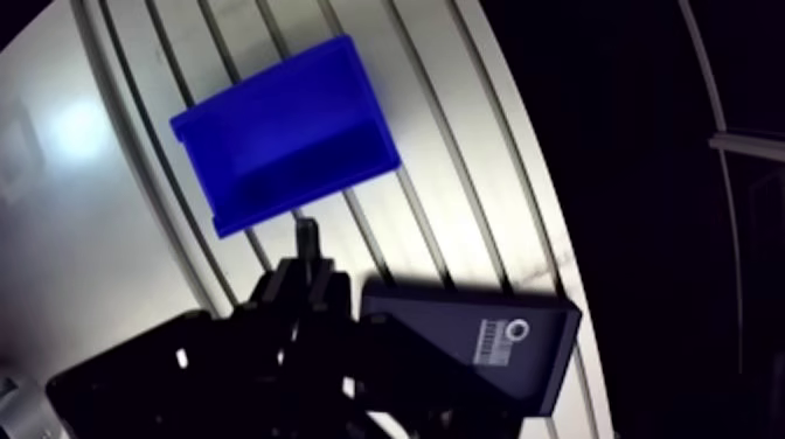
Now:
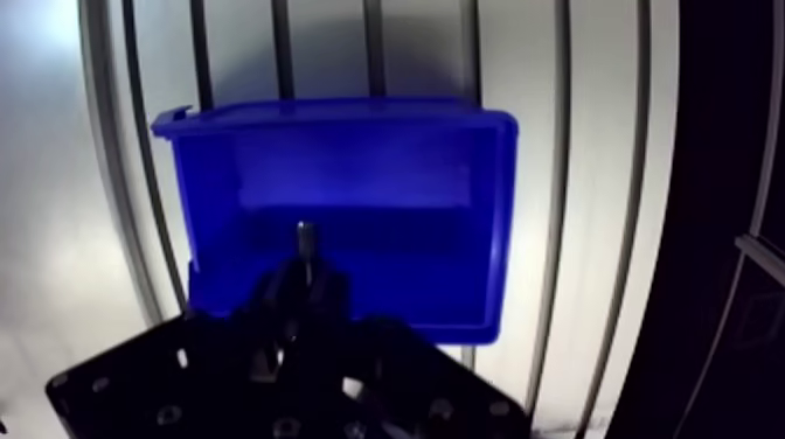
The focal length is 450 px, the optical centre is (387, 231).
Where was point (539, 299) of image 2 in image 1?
[452, 164]
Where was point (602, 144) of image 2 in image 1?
[440, 46]
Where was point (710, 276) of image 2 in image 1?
[701, 183]
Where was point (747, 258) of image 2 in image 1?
[727, 153]
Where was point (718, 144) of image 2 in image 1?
[651, 64]
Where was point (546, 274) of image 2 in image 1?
[450, 147]
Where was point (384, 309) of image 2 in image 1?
[333, 179]
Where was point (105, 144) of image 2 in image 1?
[139, 174]
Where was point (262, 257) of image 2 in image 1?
[259, 203]
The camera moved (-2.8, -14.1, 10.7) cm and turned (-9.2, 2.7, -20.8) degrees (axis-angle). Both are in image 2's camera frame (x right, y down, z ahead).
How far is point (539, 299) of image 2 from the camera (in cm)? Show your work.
Same point in image 1: (452, 164)
Lens distortion: small
Corrected for the turn = (452, 164) rotated by (9.2, -2.7, 20.8) degrees = (466, 115)
Parallax in y = 115 − 299 = -184 px
Pixels from centre = 115 − 231 = -116 px
Depth = (focal length × move down − pixels from centre × move ahead) ÷ parallax = (450 × (-14.1) − (-116) × 10.7) ÷ (-184) = (-6345 − (-1241.2)) ÷ (-184) = -5103.8 ÷ (-184) = 27.7 cm
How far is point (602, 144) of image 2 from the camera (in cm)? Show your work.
Same point in image 1: (440, 46)
Lens distortion: too large to triangulate
Depth by eye ≈ 22.8 cm
